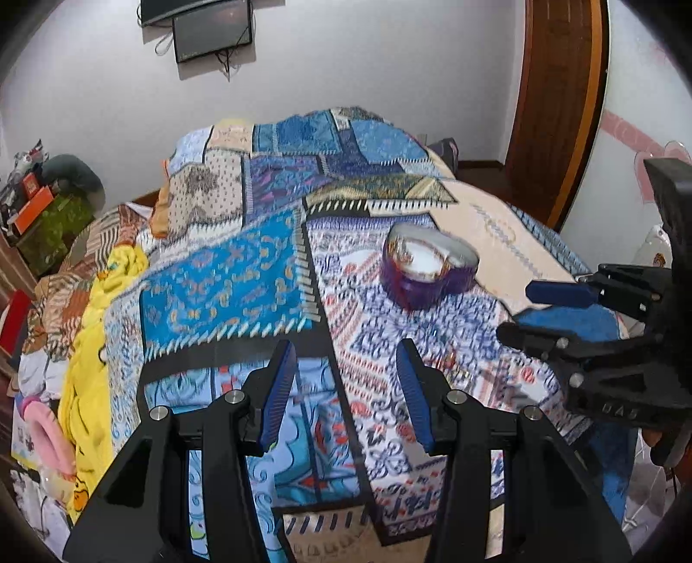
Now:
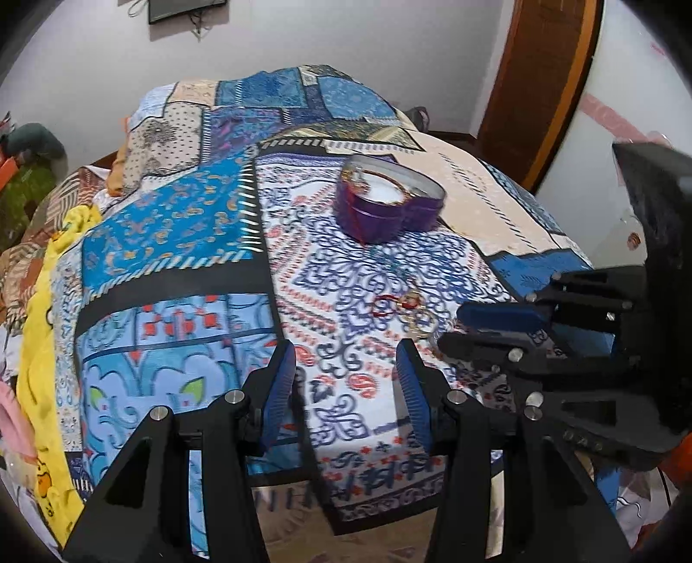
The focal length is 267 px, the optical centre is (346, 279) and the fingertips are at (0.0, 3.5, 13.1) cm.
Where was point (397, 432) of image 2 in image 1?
[434, 468]
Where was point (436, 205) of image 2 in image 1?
[471, 271]
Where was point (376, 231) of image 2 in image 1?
[419, 298]
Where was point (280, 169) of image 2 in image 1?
[329, 235]
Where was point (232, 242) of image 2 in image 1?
[293, 310]
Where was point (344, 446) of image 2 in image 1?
[392, 479]
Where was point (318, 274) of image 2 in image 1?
[371, 341]
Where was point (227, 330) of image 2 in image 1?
[298, 390]
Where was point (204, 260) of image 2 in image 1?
[270, 327]
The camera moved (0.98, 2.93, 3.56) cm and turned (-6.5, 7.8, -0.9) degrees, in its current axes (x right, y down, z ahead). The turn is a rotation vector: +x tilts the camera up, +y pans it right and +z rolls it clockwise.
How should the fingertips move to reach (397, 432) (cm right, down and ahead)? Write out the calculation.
In image 1: (434, 468)
Lens distortion: too large to triangulate
Depth ~ 11.7 cm
Right of the camera ~ 2.6 cm
Down from the camera ~ 7.8 cm
Offset = (right, down, depth) - fingertips = (2.6, 7.8, 11.7) - (0.0, 3.5, 13.1) = (2.6, 4.3, -1.4) cm
Between the fingers? no
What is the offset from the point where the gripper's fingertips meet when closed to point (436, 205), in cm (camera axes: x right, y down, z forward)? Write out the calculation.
In image 1: (471, 271)
Lens distortion: too large to triangulate
Depth ~ 21.0 cm
Right of the camera ~ 7.6 cm
Down from the camera ~ -6.2 cm
Offset = (right, down, depth) - fingertips = (7.6, -6.2, 21.0) - (0.0, 3.5, 13.1) = (7.6, -9.7, 7.9) cm
Between the fingers? no
